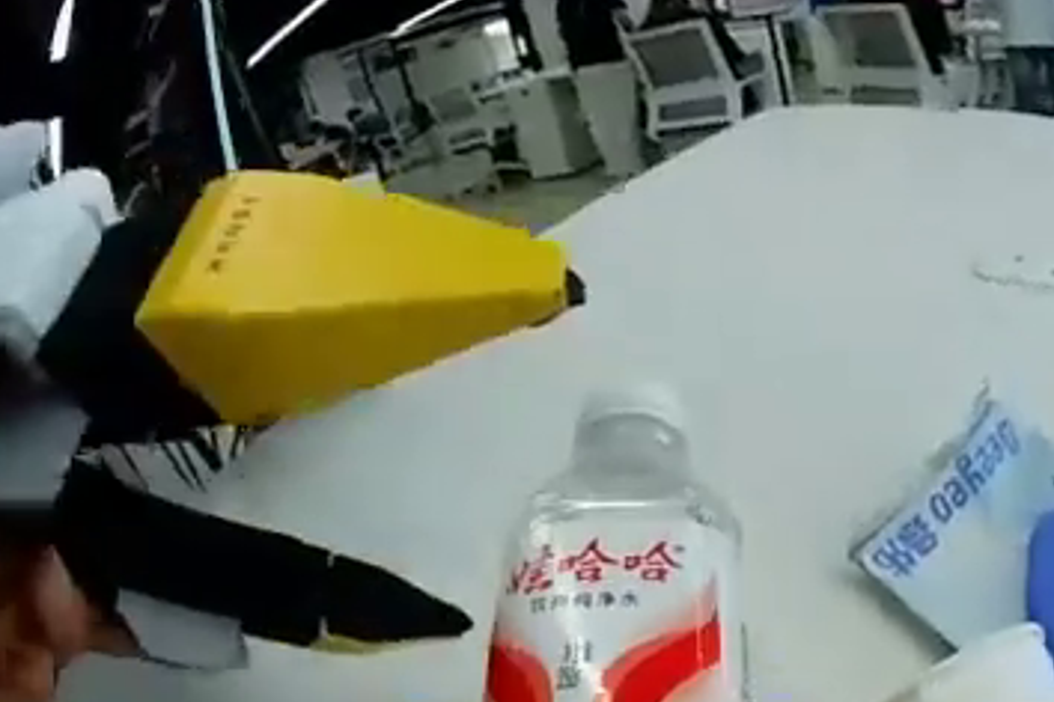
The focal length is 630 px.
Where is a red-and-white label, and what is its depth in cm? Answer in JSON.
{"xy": [620, 632], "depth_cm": 9.9}
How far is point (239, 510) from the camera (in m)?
0.39
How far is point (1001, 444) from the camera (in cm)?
22.4
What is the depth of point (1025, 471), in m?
0.22
